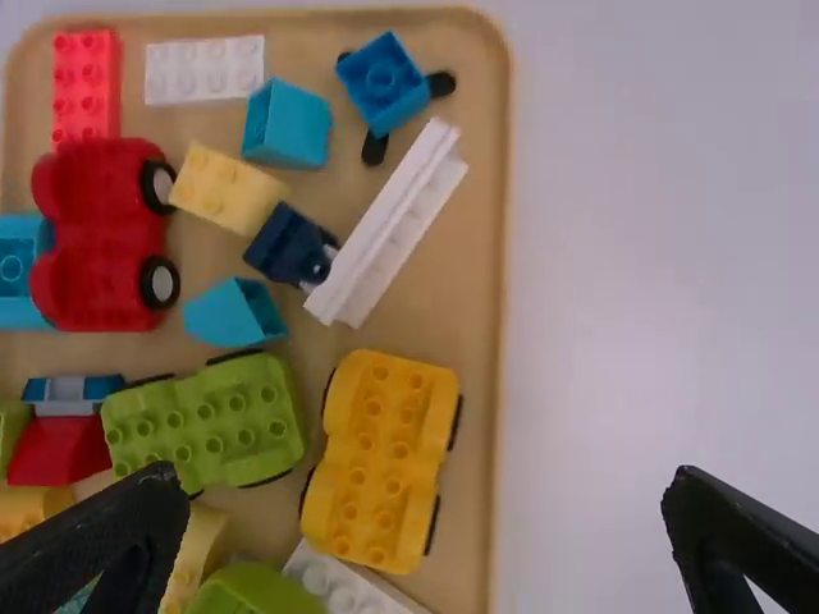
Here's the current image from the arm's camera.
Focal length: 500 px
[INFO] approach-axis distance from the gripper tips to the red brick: 21.5 cm.
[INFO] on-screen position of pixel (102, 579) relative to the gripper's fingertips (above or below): Below.
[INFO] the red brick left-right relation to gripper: Left.
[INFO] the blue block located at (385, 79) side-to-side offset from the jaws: 1.6 cm to the left.
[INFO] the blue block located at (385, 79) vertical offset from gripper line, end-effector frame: 6.8 cm up.
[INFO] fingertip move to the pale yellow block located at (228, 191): 9.2 cm to the left, then 2.0 cm up, then 16.7 cm forward.
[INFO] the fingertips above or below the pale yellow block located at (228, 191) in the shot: Below.
